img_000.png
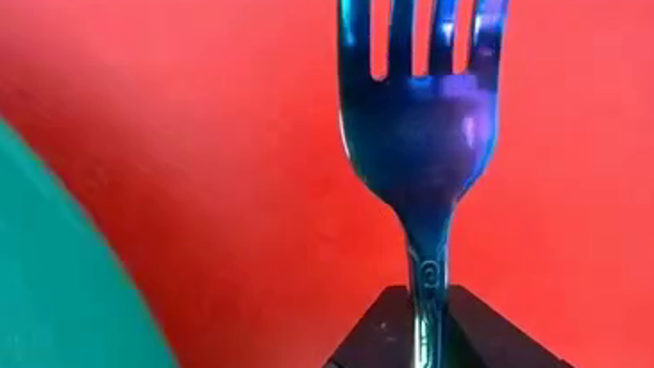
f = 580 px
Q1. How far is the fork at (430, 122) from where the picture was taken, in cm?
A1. about 9.6 centimeters

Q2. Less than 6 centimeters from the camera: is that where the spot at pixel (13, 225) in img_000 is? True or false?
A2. false

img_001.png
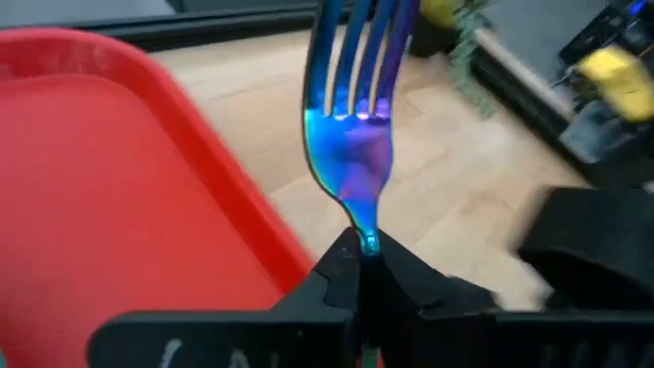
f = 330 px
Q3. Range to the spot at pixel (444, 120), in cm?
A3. about 38.2 centimeters

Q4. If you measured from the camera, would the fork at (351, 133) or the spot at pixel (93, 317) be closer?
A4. the fork at (351, 133)

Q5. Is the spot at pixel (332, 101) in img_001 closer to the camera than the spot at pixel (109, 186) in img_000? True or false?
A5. true

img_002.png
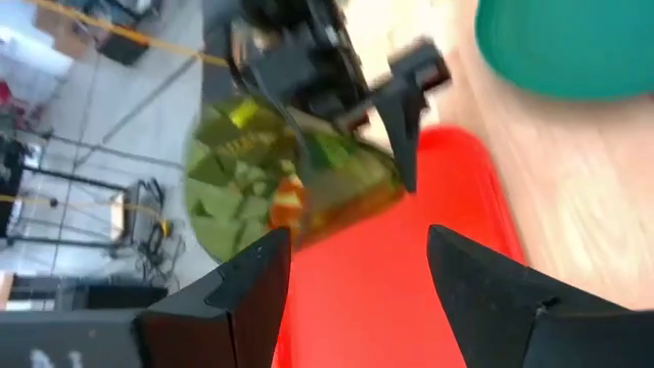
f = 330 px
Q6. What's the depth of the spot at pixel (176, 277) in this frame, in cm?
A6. about 225.0 centimeters

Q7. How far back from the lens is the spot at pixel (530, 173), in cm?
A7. about 35.9 centimeters

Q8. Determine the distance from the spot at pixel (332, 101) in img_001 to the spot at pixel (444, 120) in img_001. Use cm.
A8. about 31.7 centimeters

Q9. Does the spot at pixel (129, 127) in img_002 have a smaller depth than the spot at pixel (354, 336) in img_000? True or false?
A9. false

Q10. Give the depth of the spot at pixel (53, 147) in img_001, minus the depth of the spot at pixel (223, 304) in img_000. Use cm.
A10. 7.1 centimeters

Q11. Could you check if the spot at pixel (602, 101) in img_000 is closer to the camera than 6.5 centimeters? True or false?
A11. false

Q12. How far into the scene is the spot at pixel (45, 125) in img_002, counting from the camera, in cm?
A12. about 512.8 centimeters

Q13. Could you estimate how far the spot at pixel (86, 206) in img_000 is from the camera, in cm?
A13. about 12.4 centimeters

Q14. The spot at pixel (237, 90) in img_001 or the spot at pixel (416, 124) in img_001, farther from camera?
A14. the spot at pixel (416, 124) in img_001

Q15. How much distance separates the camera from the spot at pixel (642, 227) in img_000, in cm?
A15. about 13.1 centimeters

